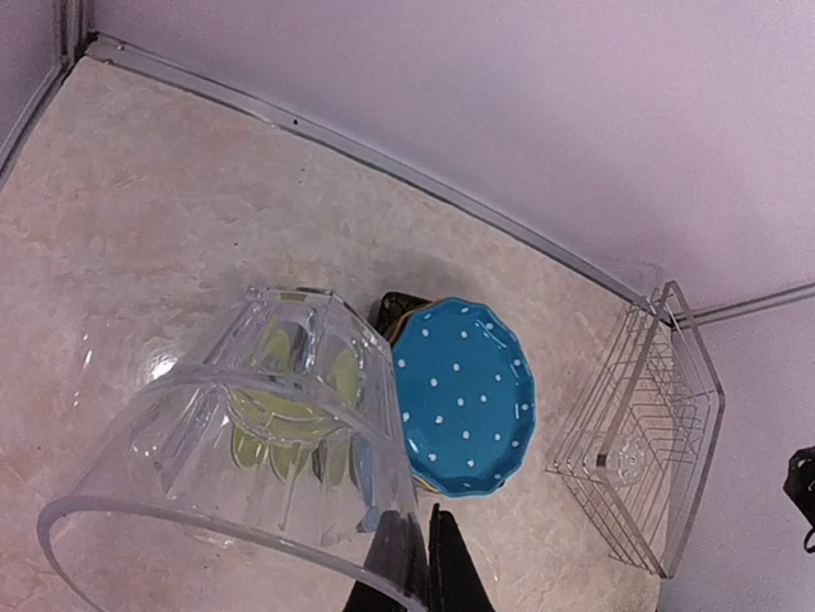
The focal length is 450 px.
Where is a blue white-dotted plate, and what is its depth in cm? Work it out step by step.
Position in the image: (465, 385)
Edges: (451, 298), (481, 493)
Span in pixels = √((481 - 451)² + (493 - 298)²) = 197 px
Real span ≈ 19.6 cm
Depth = focal length · real span / span in pixels = 450 · 19.6 / 197 = 44.8 cm
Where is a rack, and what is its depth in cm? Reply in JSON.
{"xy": [632, 451], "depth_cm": 49.6}
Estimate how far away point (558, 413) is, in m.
0.60
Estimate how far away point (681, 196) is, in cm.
52.4
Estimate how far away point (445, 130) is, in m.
0.50
